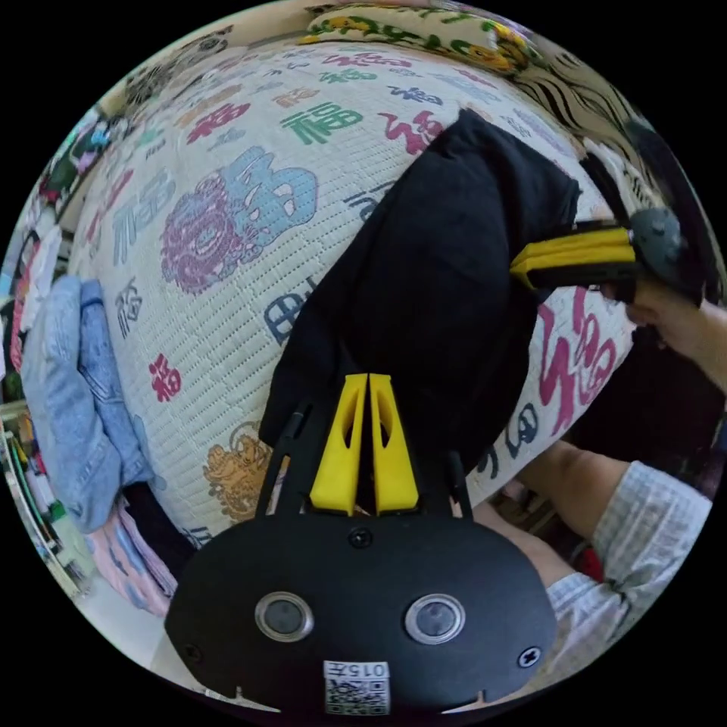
- the surface at x=335, y=292 distance from the surface at x=471, y=245 (meters): 0.106
- closer one (the surface at x=270, y=408, the surface at x=313, y=480): surface at x=313, y=480
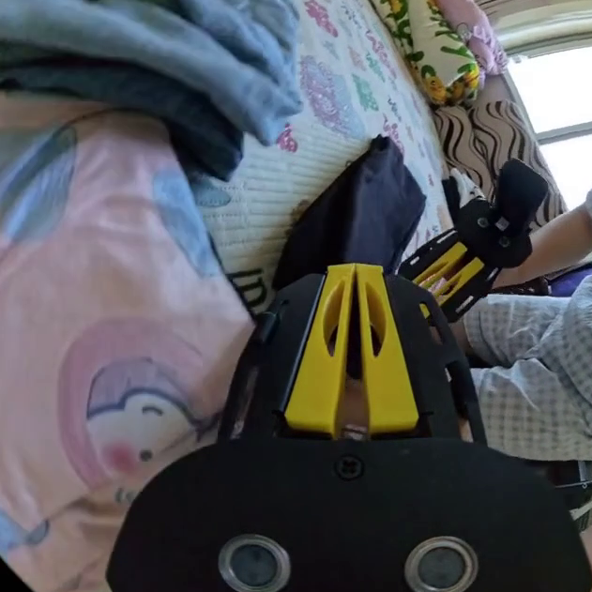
- the surface at x=442, y=189 distance from the surface at x=458, y=159 (meters): 0.357
- closer one (the surface at x=442, y=189, the surface at x=438, y=102): surface at x=442, y=189
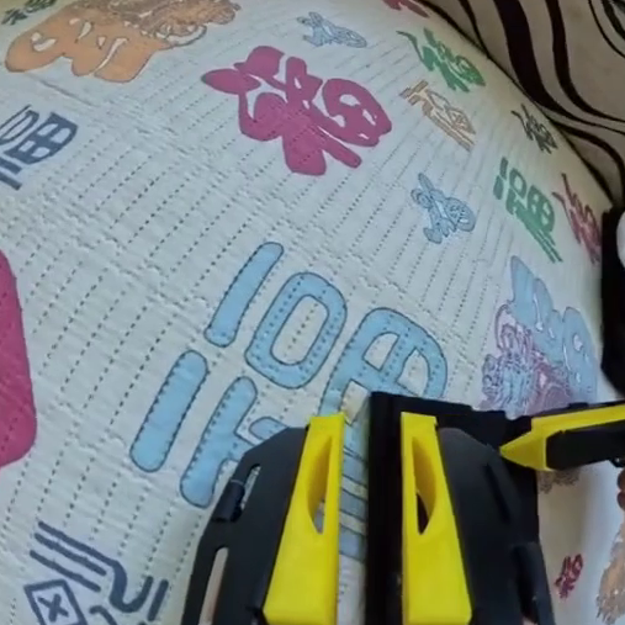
- the surface at x=181, y=170 distance from the surface at x=222, y=391 (meters): 0.089
- closer one (the surface at x=604, y=224, the surface at x=222, y=391): surface at x=222, y=391
